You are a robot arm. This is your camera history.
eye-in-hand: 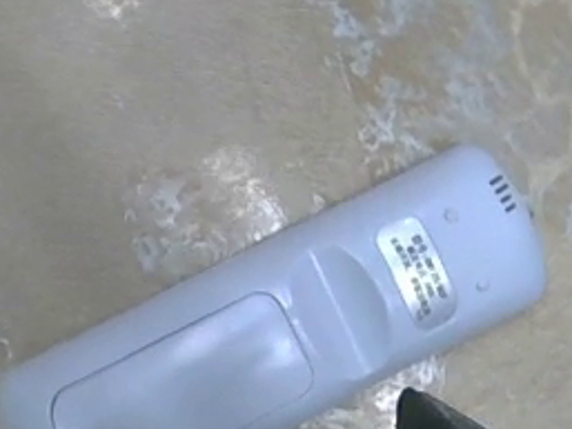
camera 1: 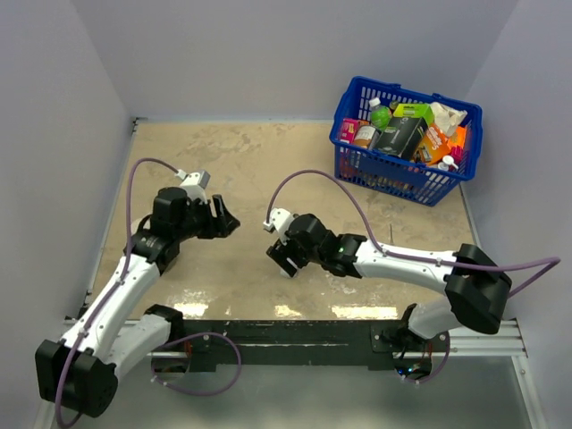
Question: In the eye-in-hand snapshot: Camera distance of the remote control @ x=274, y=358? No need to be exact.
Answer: 21 centimetres

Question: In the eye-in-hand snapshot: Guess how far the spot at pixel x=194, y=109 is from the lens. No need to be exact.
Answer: 23 centimetres

